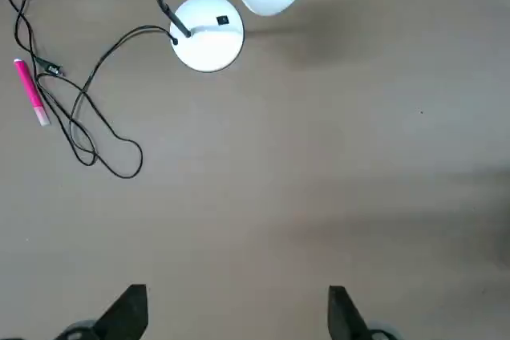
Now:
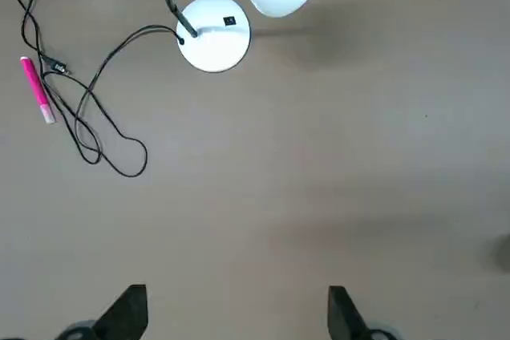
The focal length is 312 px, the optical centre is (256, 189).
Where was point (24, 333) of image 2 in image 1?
[24, 334]
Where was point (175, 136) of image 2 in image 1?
[170, 137]
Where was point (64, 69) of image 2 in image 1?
[58, 71]
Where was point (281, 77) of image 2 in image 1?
[275, 76]
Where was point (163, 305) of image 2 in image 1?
[161, 305]
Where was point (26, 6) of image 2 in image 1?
[18, 8]
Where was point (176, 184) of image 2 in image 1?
[172, 184]
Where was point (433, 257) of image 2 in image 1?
[429, 254]
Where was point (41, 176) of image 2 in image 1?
[37, 179]
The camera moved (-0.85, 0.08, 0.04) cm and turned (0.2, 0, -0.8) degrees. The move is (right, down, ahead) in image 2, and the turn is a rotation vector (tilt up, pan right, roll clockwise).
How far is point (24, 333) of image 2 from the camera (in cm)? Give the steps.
In image 1: (24, 334)
Lens distortion: small
Without the rotation = (24, 334) rotated by (-0.2, 0, 0.8) degrees = (22, 332)
Parallax in x = 22 - 24 = -2 px, too small to triangulate
Estimated depth ~ 66.7 cm
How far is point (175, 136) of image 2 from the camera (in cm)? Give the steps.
In image 1: (170, 137)
Lens distortion: small
Without the rotation = (170, 137) rotated by (-0.2, 0, 0.8) degrees = (171, 137)
Parallax in x = 171 - 175 = -4 px, too small to triangulate
Estimated depth ~ 61.7 cm
